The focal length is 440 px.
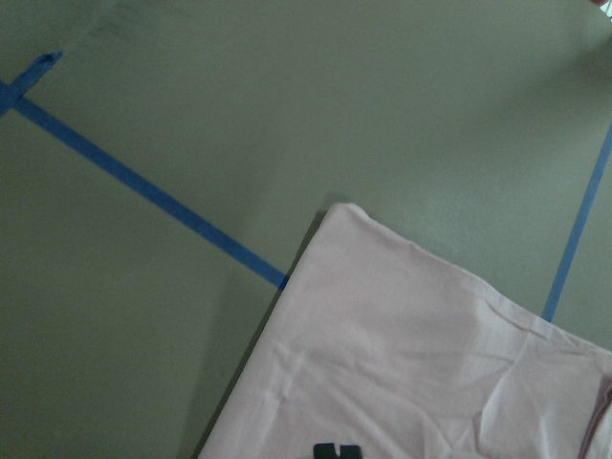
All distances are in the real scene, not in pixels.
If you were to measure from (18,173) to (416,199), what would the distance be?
26.7 centimetres

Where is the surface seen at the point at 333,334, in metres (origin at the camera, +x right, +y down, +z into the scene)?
(0.018, 0.069, 0.298)

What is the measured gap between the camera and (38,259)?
258 mm

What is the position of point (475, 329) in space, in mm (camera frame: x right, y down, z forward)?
(126, 73, 332)

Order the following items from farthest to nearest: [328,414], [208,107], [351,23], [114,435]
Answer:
[351,23]
[208,107]
[328,414]
[114,435]

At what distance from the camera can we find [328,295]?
0.993 feet

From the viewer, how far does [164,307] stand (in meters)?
0.27

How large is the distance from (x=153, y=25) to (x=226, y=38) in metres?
0.05

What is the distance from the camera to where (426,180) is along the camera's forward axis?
346 mm

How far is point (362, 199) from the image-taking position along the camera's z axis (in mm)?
326

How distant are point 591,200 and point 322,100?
256mm

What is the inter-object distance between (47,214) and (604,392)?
1.396 ft

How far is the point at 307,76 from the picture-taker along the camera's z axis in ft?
1.10

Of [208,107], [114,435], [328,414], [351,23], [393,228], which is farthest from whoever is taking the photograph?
[351,23]

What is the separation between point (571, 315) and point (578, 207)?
0.310 feet

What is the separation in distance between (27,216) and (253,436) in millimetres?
188

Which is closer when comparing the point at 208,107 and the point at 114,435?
the point at 114,435

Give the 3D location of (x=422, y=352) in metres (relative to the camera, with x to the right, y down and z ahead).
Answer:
(0.082, 0.085, 0.315)

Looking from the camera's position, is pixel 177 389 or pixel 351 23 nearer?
pixel 177 389

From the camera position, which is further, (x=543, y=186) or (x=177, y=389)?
(x=543, y=186)

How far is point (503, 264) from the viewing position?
0.35 m

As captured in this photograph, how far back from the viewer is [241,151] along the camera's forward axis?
307mm

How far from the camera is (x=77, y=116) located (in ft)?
0.92
